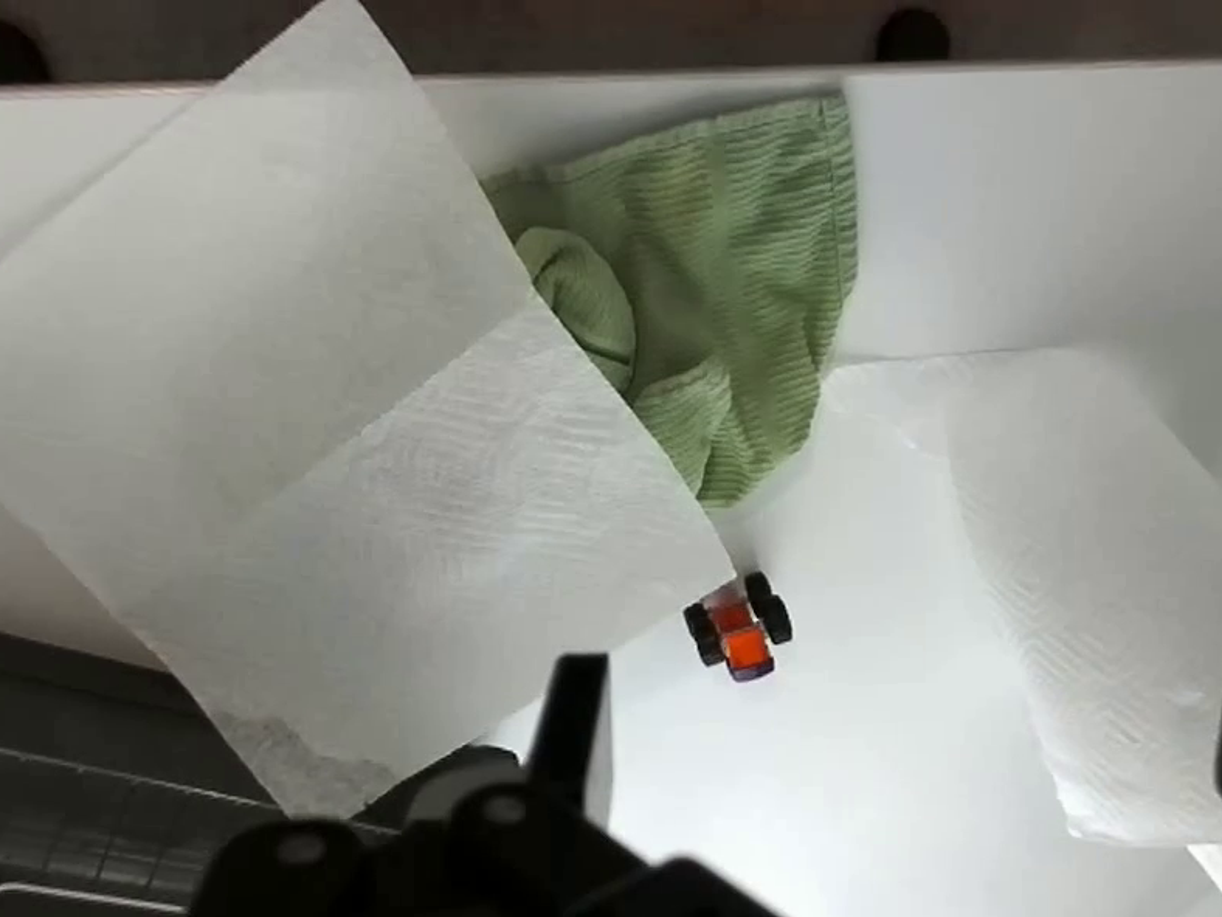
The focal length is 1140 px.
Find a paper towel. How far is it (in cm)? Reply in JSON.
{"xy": [261, 385], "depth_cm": 52.2}
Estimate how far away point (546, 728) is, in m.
0.135
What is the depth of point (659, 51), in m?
1.252
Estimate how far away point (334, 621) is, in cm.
55.2
